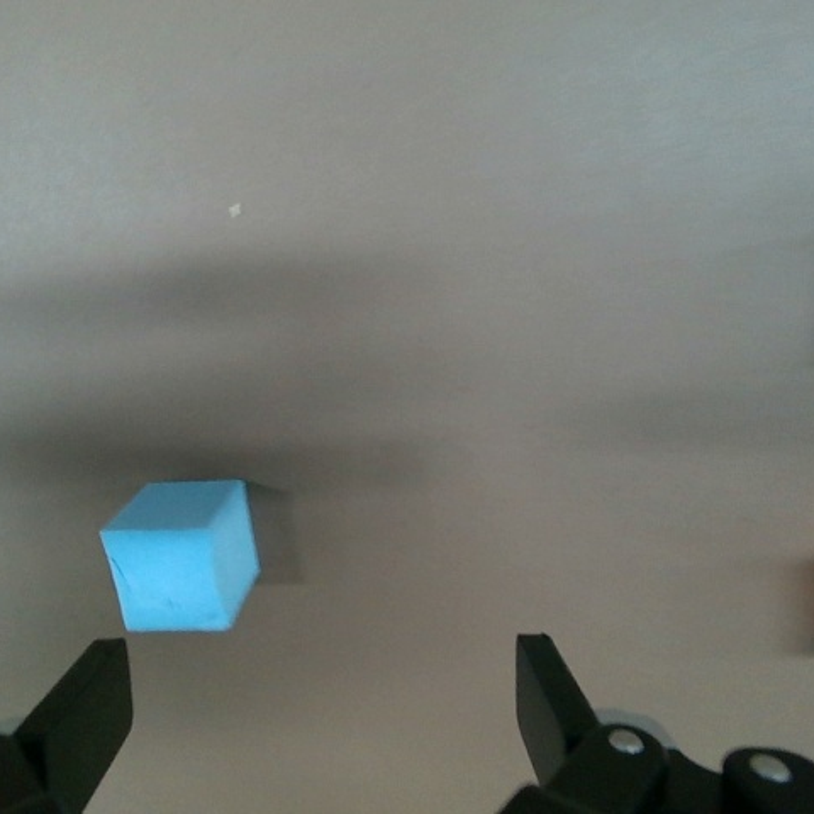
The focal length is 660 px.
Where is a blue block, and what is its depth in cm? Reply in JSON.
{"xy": [180, 546], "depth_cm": 32.6}
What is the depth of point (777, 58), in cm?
28.0
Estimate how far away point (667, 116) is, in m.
0.292
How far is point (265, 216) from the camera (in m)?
0.329
